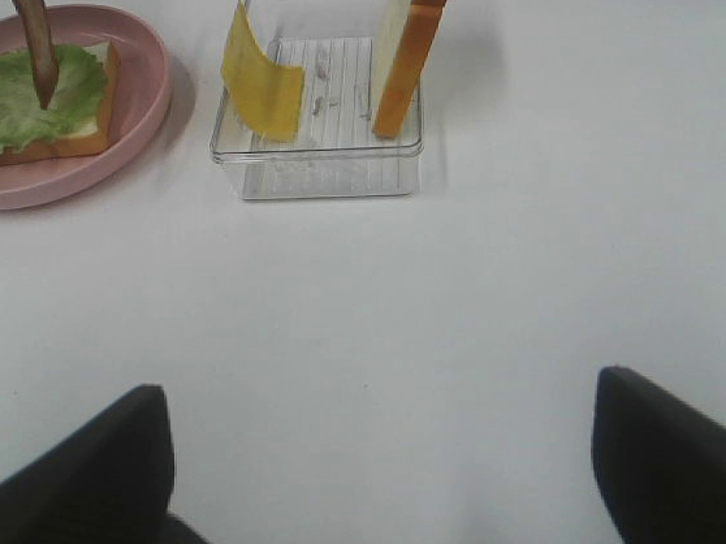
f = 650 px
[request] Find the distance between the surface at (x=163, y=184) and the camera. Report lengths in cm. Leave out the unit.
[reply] 46.3
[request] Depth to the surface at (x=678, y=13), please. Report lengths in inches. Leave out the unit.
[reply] 20.4
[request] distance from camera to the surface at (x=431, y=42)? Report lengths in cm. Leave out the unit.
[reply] 39.7
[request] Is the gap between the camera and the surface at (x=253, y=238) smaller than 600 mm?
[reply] Yes.
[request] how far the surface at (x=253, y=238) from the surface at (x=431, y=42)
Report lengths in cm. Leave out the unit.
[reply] 16.8
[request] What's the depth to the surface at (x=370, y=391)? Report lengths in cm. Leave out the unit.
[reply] 36.1
